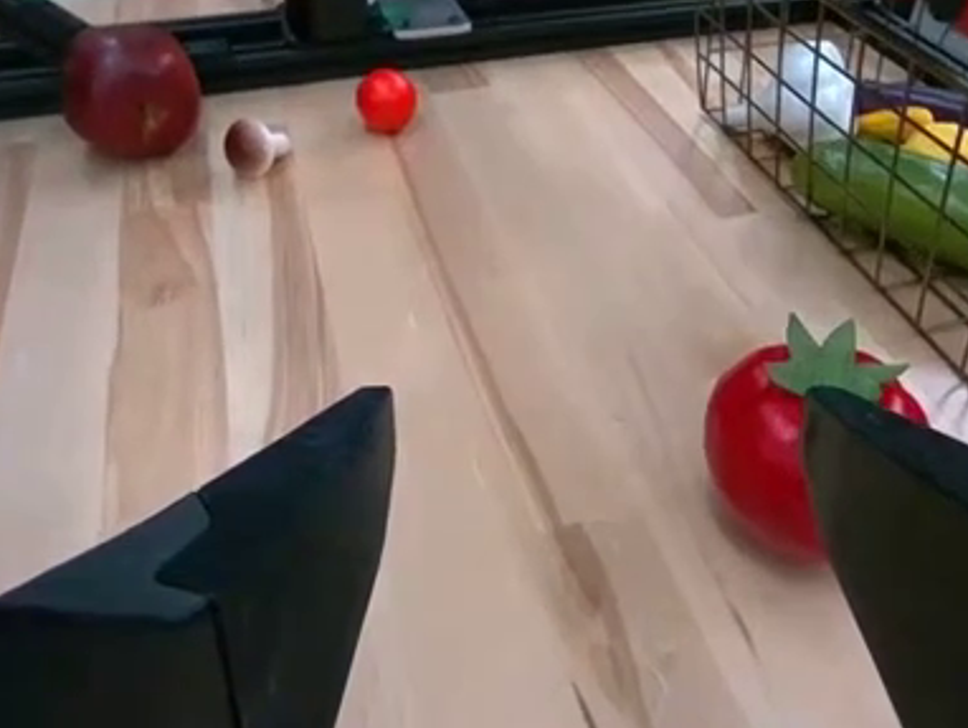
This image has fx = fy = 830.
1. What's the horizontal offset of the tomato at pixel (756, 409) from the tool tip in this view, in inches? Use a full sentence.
The left/right displacement of the tomato at pixel (756, 409) relative to the tool tip is 2.1 in right.
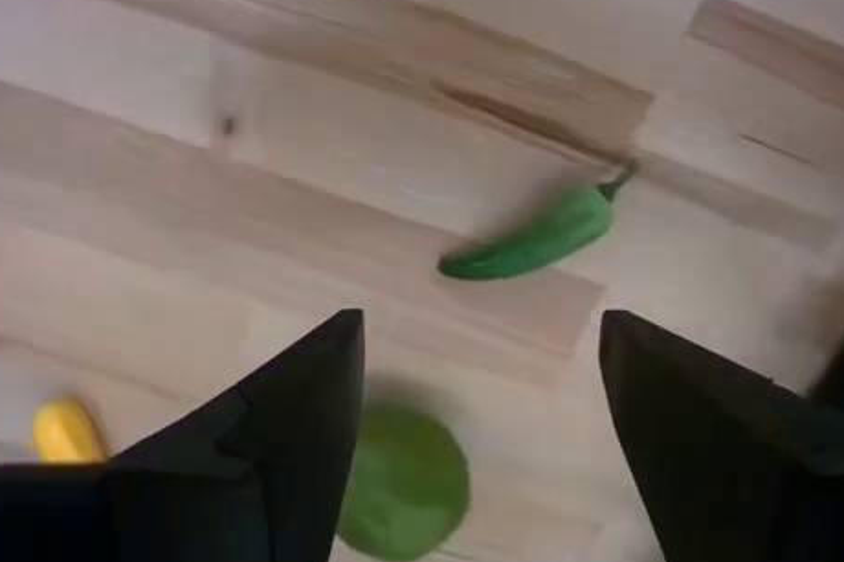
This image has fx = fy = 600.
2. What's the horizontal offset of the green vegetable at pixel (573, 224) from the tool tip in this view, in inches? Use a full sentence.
The left/right displacement of the green vegetable at pixel (573, 224) relative to the tool tip is 1.0 in right.
